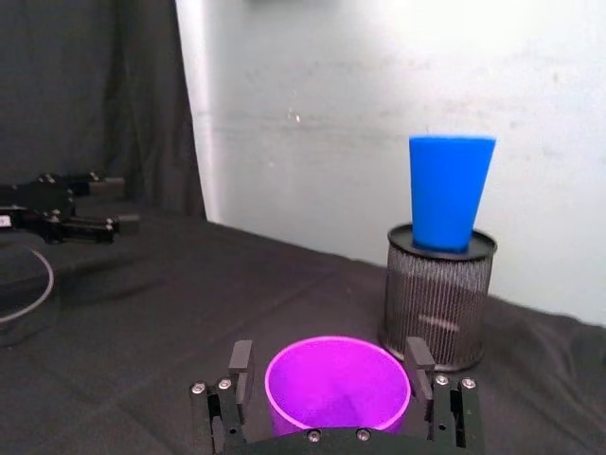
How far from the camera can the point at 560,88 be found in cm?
56.4

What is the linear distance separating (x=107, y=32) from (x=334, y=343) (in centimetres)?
90.3

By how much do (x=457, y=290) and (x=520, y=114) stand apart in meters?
0.475

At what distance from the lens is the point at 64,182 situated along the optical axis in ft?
1.216

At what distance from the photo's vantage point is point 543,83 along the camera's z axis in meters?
0.576

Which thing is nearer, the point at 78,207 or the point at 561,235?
the point at 561,235

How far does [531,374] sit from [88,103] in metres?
0.898

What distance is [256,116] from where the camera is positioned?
0.942 metres

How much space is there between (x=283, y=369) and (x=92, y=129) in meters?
0.838

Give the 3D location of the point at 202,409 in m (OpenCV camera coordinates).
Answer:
(-0.035, 0.063, 0.129)

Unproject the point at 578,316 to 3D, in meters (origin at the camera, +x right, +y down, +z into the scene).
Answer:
(0.467, 0.149, 0.626)

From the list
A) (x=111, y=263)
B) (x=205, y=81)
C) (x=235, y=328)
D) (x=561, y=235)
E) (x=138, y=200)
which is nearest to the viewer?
(x=235, y=328)

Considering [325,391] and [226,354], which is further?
[226,354]

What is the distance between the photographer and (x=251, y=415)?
24.8 cm

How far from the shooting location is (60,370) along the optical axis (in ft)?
0.951

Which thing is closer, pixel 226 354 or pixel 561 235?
pixel 226 354

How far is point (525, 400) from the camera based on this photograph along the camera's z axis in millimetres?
259

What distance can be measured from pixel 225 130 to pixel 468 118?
24.60 inches

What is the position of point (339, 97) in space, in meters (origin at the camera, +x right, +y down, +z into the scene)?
(0.079, -0.278, 0.791)

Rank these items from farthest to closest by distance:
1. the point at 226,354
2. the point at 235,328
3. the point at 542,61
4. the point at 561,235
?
the point at 561,235 → the point at 542,61 → the point at 235,328 → the point at 226,354

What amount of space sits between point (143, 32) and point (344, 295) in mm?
807

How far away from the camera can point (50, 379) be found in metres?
0.279

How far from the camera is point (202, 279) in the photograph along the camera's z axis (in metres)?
0.452
